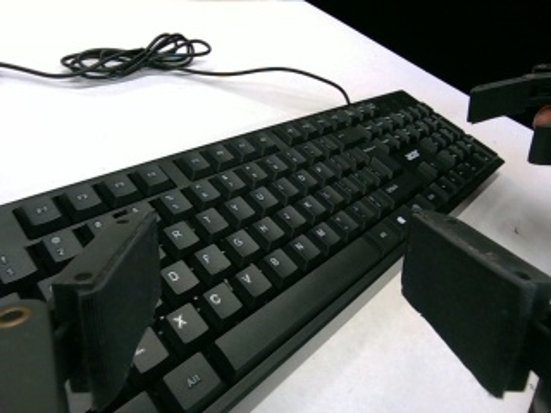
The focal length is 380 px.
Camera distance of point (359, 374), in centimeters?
17.9 centimeters.
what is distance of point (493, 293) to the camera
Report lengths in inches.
2.9 inches.
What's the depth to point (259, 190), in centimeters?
21.6 centimeters.
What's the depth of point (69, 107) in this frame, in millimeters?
249 millimeters.
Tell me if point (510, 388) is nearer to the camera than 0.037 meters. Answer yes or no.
No.
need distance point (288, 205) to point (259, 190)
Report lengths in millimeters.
19 millimeters.
